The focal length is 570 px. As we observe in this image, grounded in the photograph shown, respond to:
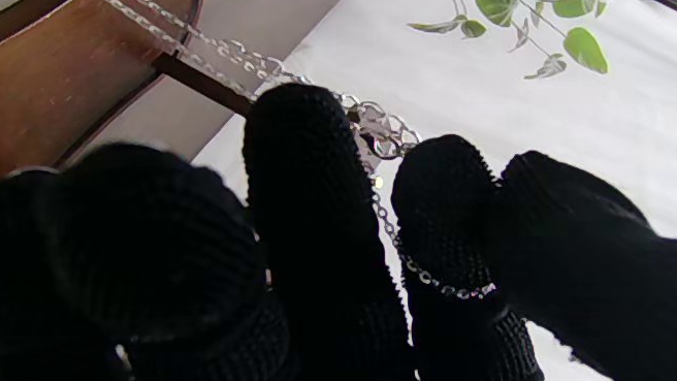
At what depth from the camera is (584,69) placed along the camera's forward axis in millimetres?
882

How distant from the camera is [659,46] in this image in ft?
3.15

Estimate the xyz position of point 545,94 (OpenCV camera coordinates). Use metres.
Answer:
(0.305, -0.141, 0.831)

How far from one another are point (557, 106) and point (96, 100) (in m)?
0.65

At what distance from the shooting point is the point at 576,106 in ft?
2.71

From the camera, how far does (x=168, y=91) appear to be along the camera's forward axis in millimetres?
509

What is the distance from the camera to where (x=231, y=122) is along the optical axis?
68.1 centimetres

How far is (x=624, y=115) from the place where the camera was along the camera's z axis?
2.732ft

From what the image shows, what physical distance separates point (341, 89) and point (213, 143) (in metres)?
0.20

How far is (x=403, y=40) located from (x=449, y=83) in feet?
0.33

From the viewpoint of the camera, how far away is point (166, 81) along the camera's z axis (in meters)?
0.49

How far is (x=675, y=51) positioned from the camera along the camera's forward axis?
958mm

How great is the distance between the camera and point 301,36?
2.618ft

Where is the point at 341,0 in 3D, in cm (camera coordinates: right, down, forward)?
(0.4, -29.1, 87.6)

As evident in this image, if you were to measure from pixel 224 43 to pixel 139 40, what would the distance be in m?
0.16

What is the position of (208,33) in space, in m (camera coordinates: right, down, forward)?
(-0.118, -0.143, 0.521)
